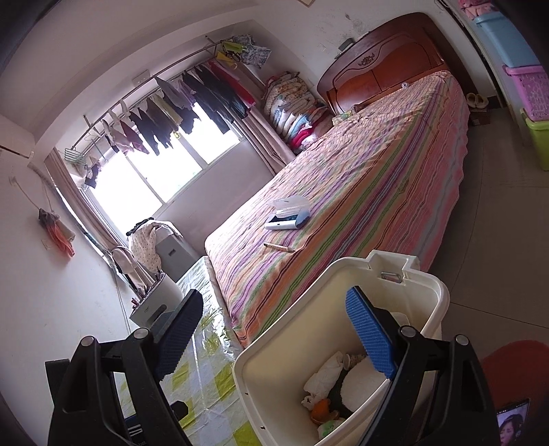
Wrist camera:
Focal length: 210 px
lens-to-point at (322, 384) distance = 24.4 centimetres.
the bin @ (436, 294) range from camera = 14.4 centimetres.
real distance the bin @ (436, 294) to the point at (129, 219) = 306.1 centimetres.
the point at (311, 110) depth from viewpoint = 229.2 centimetres.
